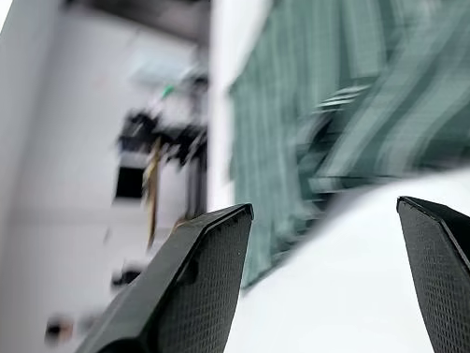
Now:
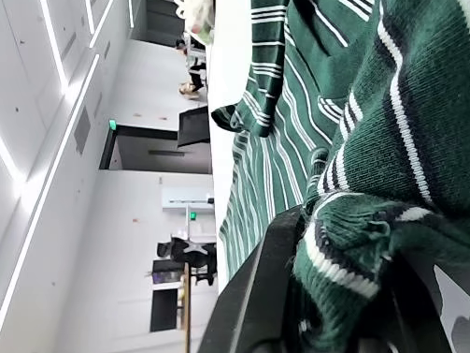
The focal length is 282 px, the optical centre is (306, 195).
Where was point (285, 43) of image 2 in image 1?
out of view
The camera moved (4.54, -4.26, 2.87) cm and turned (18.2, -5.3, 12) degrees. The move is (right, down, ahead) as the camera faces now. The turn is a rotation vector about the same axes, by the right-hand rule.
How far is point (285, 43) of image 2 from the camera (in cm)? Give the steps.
Same point in image 1: out of view, so can't triangulate
Depth by eye: about 21.1 cm
